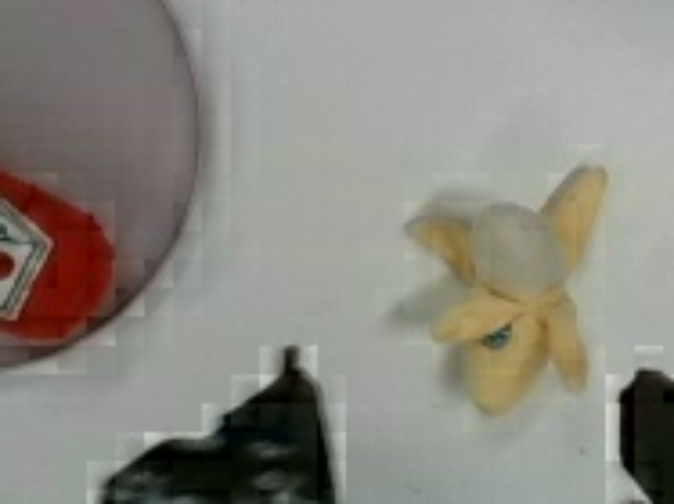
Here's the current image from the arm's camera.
1. What's the depth to the surface at (239, 102)?
In this image, the depth of the surface at (239, 102) is roughly 57.4 centimetres.
2. What's the depth to the surface at (12, 412)?
In this image, the depth of the surface at (12, 412) is roughly 56.5 centimetres.
3. What's the depth to the surface at (430, 181)?
In this image, the depth of the surface at (430, 181) is roughly 57.4 centimetres.
4. What's the depth to the surface at (355, 149)?
In this image, the depth of the surface at (355, 149) is roughly 57.2 centimetres.
5. What's the depth to the surface at (153, 117)?
In this image, the depth of the surface at (153, 117) is roughly 56.9 centimetres.
6. What's the depth to the surface at (358, 225)?
In this image, the depth of the surface at (358, 225) is roughly 57.2 centimetres.
